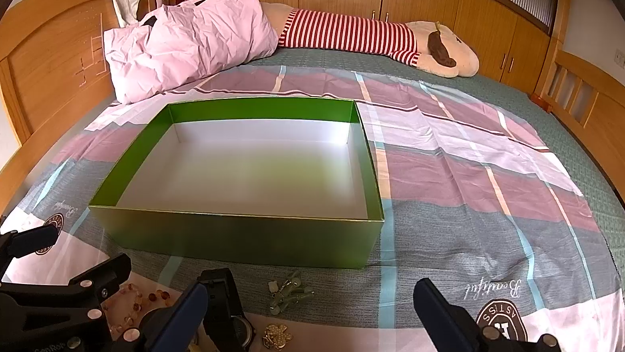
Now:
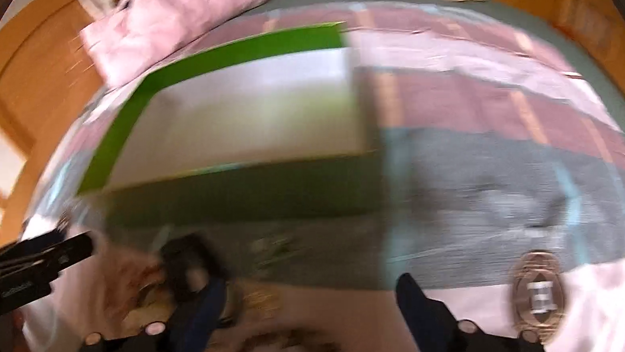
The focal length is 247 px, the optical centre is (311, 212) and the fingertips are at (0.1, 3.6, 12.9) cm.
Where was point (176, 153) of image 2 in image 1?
[188, 189]
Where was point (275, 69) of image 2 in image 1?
[288, 130]
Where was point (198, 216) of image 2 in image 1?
[211, 252]
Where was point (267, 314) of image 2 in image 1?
[279, 345]
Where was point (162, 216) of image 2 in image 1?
[175, 246]
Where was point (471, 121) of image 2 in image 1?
[449, 196]
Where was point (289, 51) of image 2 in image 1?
[304, 117]
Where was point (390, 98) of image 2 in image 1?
[382, 172]
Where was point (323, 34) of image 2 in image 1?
[337, 107]
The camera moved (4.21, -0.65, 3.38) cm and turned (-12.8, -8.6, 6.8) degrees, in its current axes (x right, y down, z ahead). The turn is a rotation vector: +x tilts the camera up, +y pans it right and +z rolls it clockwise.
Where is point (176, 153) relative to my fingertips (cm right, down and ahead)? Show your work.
In image 1: (188, 189)
Lens distortion: too large to triangulate
Depth: about 25.1 cm
Right of the camera: about -15.9 cm
Down from the camera: about -6.8 cm
From the fingertips = (right, down, depth) - fingertips = (-15.9, -6.8, 25.1) - (0.1, 3.6, 12.9) = (-16.0, -10.4, 12.2) cm
Would the fingertips close on that exact spot? no
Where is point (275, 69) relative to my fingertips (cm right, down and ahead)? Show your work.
In image 1: (288, 130)
Lens distortion: too large to triangulate
Depth: about 26.4 cm
Right of the camera: about -4.5 cm
Down from the camera: about -17.4 cm
From the fingertips = (right, down, depth) - fingertips = (-4.5, -17.4, 26.4) - (0.1, 3.6, 12.9) = (-4.6, -21.0, 13.5) cm
Would the fingertips close on that exact spot? no
